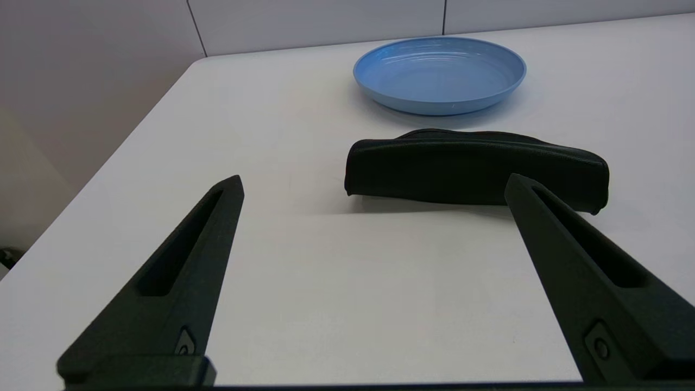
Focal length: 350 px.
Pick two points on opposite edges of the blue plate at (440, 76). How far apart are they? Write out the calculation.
Real span ≈ 19.5 cm
Edge pixels: (354, 76), (525, 76)
Span in the image = 525 - 354 = 171 px
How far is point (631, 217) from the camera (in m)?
0.254
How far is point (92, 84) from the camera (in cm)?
62.0
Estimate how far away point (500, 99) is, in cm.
36.2
